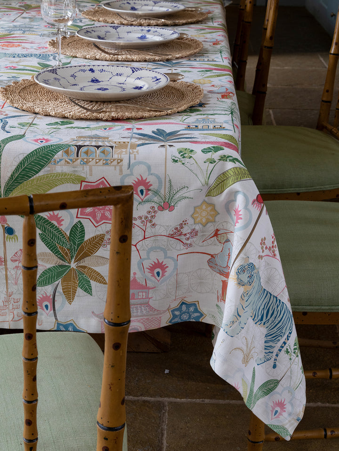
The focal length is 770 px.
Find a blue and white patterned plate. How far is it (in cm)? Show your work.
Position in the image: (101, 81)
Opposite edges: (35, 79), (167, 82)
Size in pixels = √((167 − 35)² + (82 − 79)²) = 132 px
Actual size ≈ 26.4 cm
Distance from the camera = focal length × actual size ÷ size in pixels = 770 × 26.4 ÷ 132 = 154.0 cm
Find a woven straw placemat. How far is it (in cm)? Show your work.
Position in the image: (127, 54)
Opposite edges: (50, 47), (199, 50)
Size in pixels = √((199 − 50)² + (50 − 47)²) = 149 px
Actual size ≈ 35.7 cm
Distance from the camera = focal length × actual size ÷ size in pixels = 770 × 35.7 ÷ 149 = 184.5 cm
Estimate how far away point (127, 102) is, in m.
1.454
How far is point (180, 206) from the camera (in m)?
1.233
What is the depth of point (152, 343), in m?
1.963
